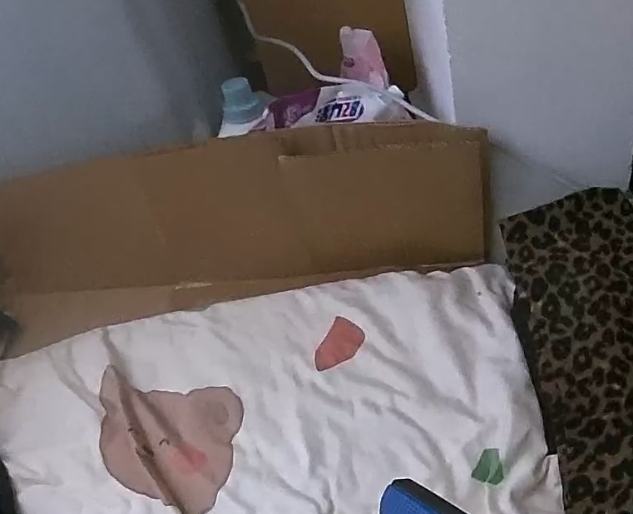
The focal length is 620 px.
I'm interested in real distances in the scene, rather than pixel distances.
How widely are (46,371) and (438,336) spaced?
541 mm

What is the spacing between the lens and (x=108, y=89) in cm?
78.2

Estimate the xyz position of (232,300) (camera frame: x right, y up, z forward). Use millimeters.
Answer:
(-120, -62, 889)

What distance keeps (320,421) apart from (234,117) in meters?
0.426

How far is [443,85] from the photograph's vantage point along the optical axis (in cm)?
74.7

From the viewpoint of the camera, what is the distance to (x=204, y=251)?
89.1 centimetres

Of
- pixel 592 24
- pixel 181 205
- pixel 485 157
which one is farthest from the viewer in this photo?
pixel 181 205

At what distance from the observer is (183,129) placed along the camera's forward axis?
0.841m

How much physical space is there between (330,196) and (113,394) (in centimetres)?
37.9

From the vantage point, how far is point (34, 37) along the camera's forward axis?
2.356ft

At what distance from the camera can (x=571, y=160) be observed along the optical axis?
0.752m

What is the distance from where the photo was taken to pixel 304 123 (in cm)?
79.3

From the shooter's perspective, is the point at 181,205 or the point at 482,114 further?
the point at 181,205

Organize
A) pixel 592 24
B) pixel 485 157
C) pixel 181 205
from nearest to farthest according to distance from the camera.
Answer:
pixel 592 24
pixel 485 157
pixel 181 205

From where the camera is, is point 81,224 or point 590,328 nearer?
point 590,328

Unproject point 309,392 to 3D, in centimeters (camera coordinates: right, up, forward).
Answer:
(-0.6, -16.1, 73.4)

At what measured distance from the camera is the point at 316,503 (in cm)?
62.5

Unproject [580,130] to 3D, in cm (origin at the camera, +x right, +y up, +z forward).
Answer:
(33.3, 16.2, 72.2)

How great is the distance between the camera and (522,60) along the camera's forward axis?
66.8cm

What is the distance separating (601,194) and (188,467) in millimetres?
619

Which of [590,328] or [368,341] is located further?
[368,341]

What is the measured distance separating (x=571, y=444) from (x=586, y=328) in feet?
0.410

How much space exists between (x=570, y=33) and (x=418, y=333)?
0.407m
